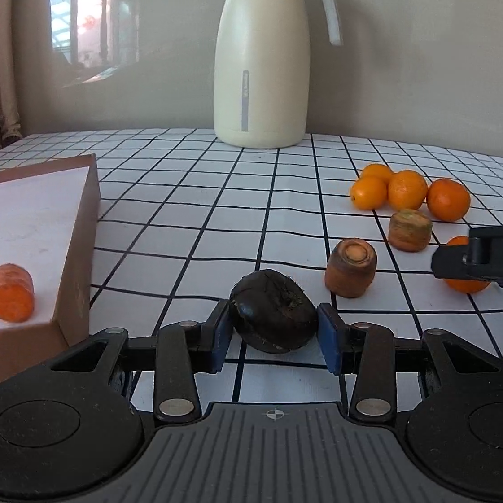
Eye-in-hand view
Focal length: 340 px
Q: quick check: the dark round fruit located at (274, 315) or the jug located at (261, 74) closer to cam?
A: the dark round fruit
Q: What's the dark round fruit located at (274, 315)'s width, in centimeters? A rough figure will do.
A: approx. 3cm
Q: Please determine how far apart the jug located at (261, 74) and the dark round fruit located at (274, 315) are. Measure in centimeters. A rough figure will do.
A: approx. 34cm
